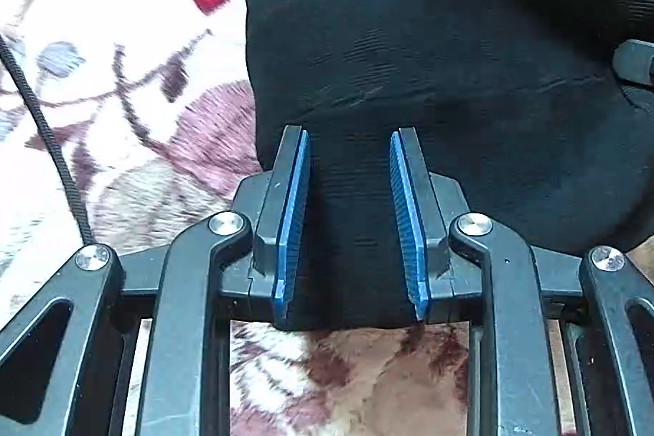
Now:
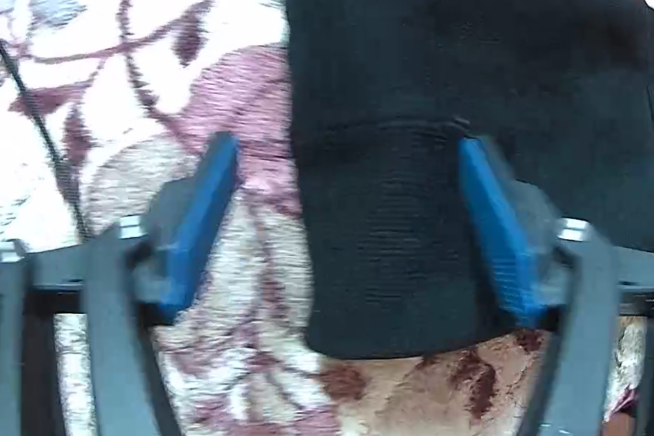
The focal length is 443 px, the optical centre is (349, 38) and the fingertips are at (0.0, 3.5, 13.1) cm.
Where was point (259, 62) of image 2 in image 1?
[234, 95]
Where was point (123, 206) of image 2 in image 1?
[124, 219]
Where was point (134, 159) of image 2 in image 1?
[133, 181]
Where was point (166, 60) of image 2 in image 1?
[155, 98]
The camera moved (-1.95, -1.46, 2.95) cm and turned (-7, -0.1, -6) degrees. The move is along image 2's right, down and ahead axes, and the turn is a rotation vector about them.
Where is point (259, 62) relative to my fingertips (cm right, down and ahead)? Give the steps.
Match in image 1: (234, 95)
Lens distortion: small
Corrected for the turn = (234, 95) rotated by (7, 0.1, 6) degrees = (233, 28)
Parallax in y = 28 − 62 = -34 px
Pixels from centre = 28 − 38 = -10 px
Depth = (focal length × move down − pixels from centre × move ahead) / parallax = (443 × (-1.46) − (-10) × 2.95) / (-34) = (-646.78 − (-29.5)) / (-34) = -617.28 / (-34) = 18.2 cm
Right of the camera = (x − centre x) × depth / focal length = (259 − 349) × 18.2 / 443 = -3.7 cm
Down from the camera = (y − centre y) × depth / focal length = (62 − 38) × 18.2 / 443 = 1.0 cm
Offset = (right, down, depth) − fingertips = (-3.7, 1.0, 18.2) − (0.0, 3.5, 13.1) = (-3.7, -2.5, 5.1) cm
If I closed now, would that point be between the fingertips? no
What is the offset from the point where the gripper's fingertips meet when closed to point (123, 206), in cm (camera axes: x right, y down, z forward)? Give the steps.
Match in image 1: (124, 219)
Lens distortion: large, but it mostly cancels out here
Corrected for the turn = (124, 219) rotated by (7, 0.1, 6) degrees = (119, 135)
Parallax in y = 135 − 206 = -71 px
Pixels from centre = 135 − 38 = 97 px
Depth = (focal length × move down − pixels from centre × move ahead) / parallax = (443 × (-1.46) − 97 × 2.95) / (-71) = (-646.78 − 286.15) / (-71) = -932.93 / (-71) = 13.1 cm
Right of the camera ≈ -7.8 cm
Down from the camera ≈ 5.8 cm
Offset = (right, down, depth) − fingertips = (-7.8, 5.8, 13.1) − (0.0, 3.5, 13.1) = (-7.8, 2.3, 0.0) cm
If I closed now, would that point be between the fingertips? no
